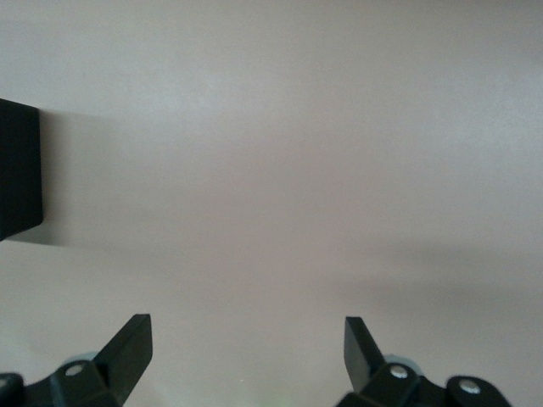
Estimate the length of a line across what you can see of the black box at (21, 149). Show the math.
True size ~ 22.1 cm
Opposite edges: (21, 104), (21, 231)
Size in pixels = 231 - 104 = 127 px
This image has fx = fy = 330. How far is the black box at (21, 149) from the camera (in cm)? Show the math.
Depth = focal length * true size / size in pixels = 330 * 22.1 / 127 = 57.4 cm
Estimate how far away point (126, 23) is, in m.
0.56
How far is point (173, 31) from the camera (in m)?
0.55
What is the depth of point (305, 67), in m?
0.54
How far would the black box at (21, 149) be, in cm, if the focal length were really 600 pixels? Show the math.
Depth = focal length * true size / size in pixels = 600 * 22.1 / 127 = 104.4 cm
